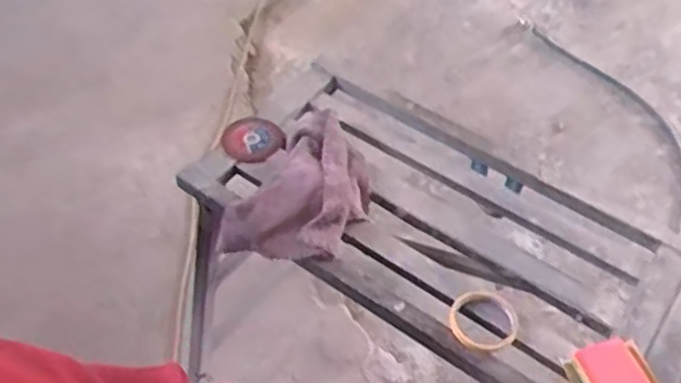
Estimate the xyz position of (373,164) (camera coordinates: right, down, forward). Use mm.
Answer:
(54, -45, 1205)

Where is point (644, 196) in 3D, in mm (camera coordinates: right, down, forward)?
(857, 15, 2035)

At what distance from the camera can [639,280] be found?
3.290 feet

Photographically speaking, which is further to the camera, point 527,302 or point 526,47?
point 526,47

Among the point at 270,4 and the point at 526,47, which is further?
the point at 270,4

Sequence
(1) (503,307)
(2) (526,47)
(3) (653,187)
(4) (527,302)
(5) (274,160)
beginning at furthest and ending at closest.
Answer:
(2) (526,47) > (3) (653,187) > (4) (527,302) > (5) (274,160) > (1) (503,307)

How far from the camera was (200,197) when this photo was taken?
110.4 centimetres

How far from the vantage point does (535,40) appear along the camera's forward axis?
2.327 metres

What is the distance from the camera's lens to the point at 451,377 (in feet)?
5.452

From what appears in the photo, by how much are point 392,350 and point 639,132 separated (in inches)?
40.49

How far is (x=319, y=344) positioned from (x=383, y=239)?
0.742 metres

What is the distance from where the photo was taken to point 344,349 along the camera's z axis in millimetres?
1731

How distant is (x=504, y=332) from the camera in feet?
3.135

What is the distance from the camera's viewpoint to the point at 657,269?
1.016 m

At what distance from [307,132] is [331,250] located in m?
0.212

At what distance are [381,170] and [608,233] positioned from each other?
1.206ft

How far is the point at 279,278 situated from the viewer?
1.727 metres

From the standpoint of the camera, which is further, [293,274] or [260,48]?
[260,48]

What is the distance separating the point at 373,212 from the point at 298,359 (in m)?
0.752

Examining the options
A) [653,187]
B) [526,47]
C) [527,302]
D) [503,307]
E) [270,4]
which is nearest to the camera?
[503,307]

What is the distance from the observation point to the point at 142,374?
0.433 meters

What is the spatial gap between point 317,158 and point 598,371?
50.8cm

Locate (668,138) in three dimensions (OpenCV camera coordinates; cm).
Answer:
(95.4, -15.5, 210.2)
